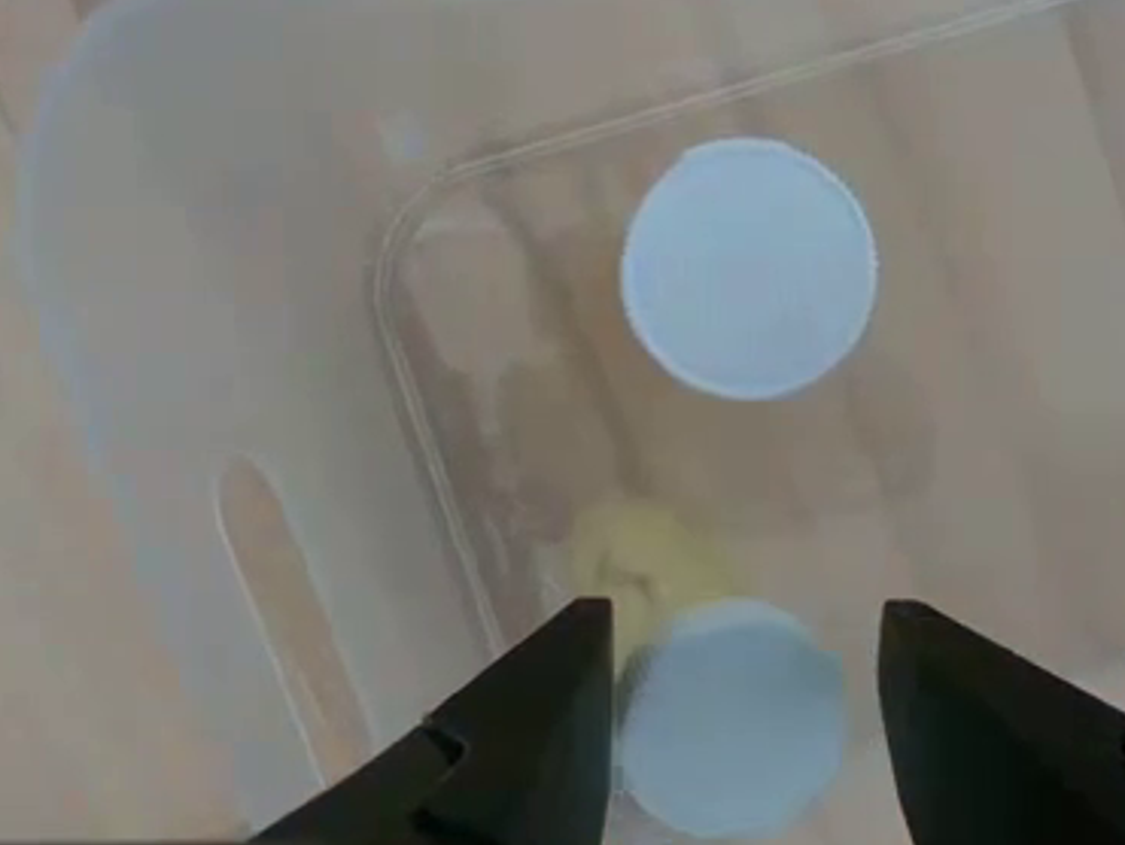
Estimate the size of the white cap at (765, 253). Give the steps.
Real size ≈ 2.6 cm
Opposite edges: (659, 360), (839, 180)
Size in pixels = √((839 - 659)² + (360 - 180)²) = 255 px
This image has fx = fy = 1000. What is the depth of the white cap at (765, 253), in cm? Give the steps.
Depth = focal length · real size / size in pixels = 1000 · 2.6 / 255 = 10.2 cm
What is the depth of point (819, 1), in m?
0.160
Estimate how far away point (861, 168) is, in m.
0.165
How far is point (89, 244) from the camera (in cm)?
16.0
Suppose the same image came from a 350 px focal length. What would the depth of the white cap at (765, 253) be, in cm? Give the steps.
Depth = focal length · real size / size in pixels = 350 · 2.6 / 255 = 3.6 cm
